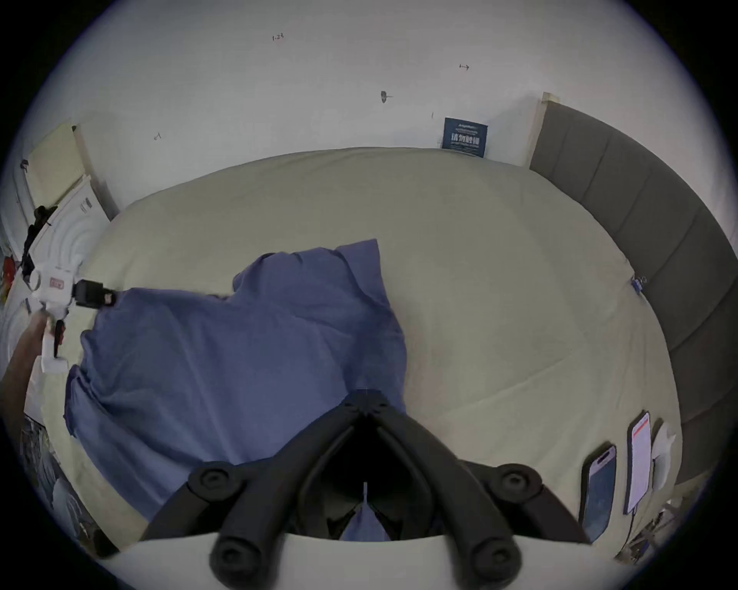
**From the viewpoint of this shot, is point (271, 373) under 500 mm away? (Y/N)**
Y

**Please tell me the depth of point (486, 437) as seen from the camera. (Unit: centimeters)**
approx. 15.5 cm

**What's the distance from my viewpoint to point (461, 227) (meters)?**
approx. 0.325 m

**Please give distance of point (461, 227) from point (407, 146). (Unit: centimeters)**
approx. 56.0 cm

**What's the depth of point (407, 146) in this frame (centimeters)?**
approx. 67.5 cm

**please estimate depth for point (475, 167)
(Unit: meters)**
approx. 0.519 m

